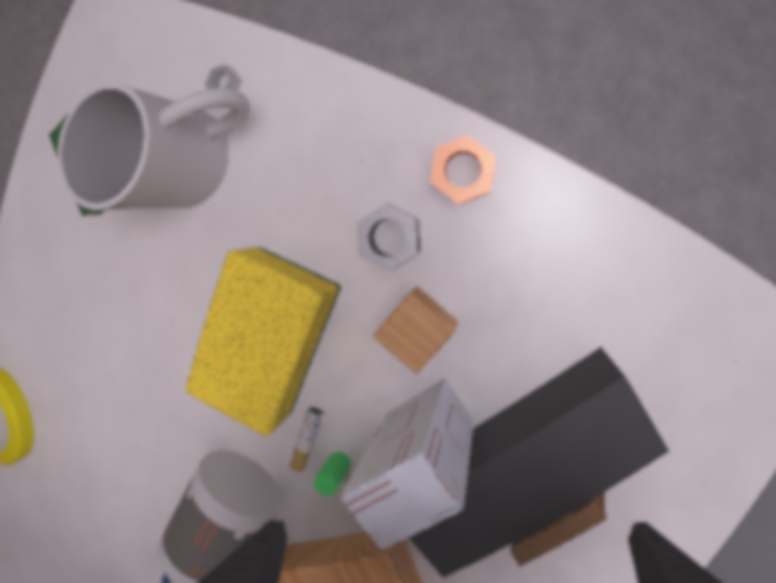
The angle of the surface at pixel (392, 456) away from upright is 1°.
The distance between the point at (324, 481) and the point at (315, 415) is 4.1 cm.
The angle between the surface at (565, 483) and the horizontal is 0°.
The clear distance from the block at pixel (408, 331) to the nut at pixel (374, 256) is 1.5 cm.
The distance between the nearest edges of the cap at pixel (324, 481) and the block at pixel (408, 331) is 8.1 cm.
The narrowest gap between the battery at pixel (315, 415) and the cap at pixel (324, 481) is 1.2 cm.
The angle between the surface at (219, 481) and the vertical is 1°.
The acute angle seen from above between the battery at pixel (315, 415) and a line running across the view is 69°.
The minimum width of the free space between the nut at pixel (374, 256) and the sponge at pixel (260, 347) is 2.4 cm.
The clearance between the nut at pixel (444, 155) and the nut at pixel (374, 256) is 2.0 cm.
